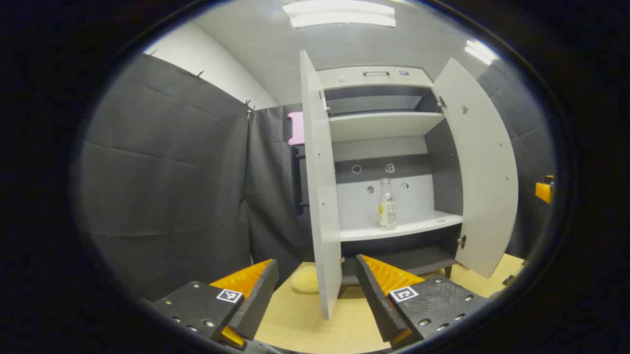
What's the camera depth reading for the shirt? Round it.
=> Not in view
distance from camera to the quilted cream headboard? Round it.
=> Quilted cream headboard not visible
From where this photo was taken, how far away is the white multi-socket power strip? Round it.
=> No white multi-socket power strip in view
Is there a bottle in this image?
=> Yes
